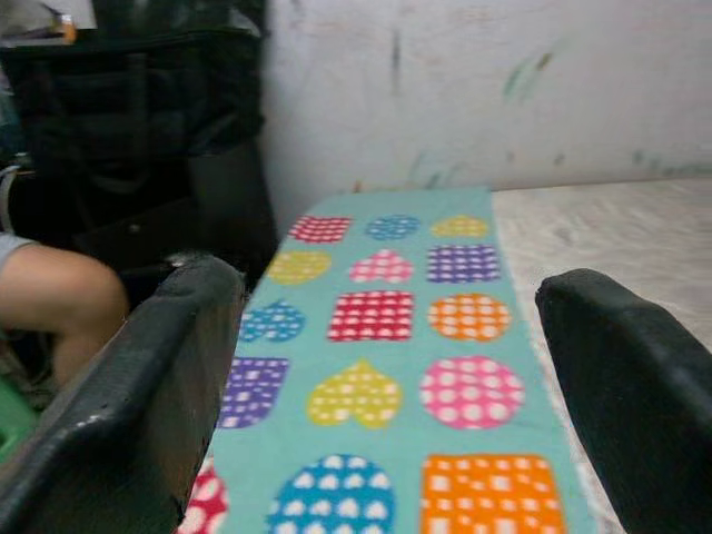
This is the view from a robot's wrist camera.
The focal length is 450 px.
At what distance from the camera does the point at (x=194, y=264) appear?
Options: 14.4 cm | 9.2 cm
9.2 cm
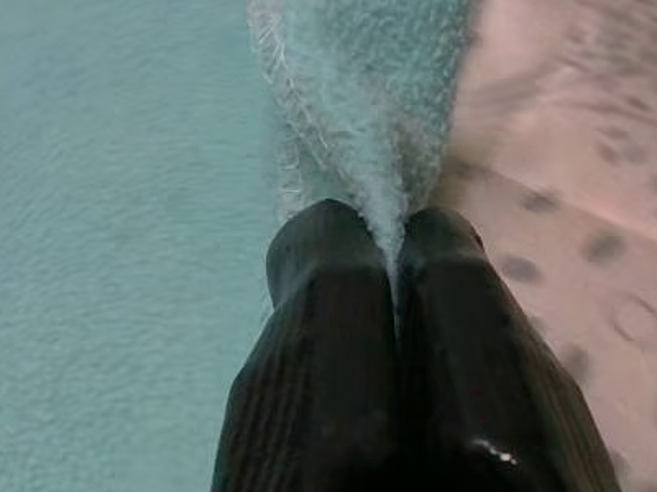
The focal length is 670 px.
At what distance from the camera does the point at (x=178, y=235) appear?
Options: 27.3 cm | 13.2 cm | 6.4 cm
13.2 cm
